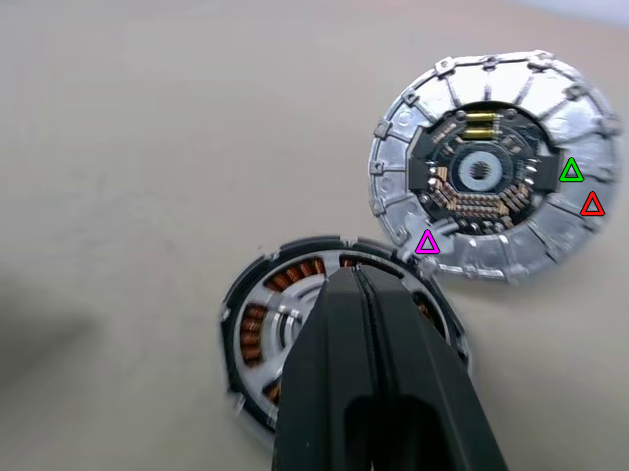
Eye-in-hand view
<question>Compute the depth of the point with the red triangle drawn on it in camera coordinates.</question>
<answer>Approximately 14.0 centimeters.</answer>
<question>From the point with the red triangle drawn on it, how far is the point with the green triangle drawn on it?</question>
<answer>Roughly 1.5 centimeters in a straight line.</answer>
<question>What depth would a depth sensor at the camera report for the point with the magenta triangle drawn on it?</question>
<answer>Its depth is about 16.5 centimeters.</answer>
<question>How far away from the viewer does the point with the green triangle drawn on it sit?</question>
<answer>It's 14.3 centimeters away.</answer>
